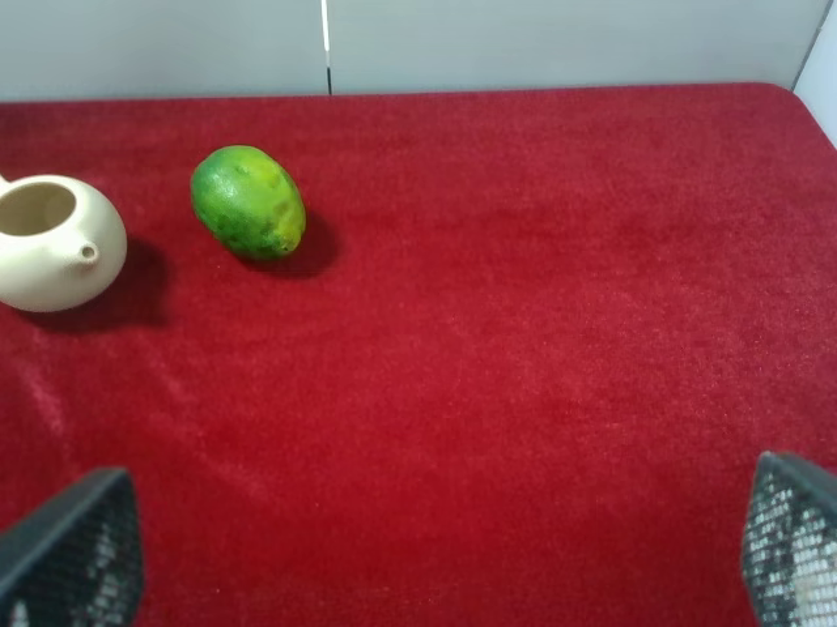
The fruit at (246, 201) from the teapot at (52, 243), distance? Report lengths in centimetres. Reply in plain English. distance from the fruit to the teapot is roughly 11.1 centimetres
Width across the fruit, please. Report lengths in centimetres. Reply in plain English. A grasp on the fruit requires a jaw opening of about 8.0 centimetres.
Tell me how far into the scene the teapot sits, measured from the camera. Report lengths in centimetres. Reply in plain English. The image puts the teapot at a depth of 45.1 centimetres.
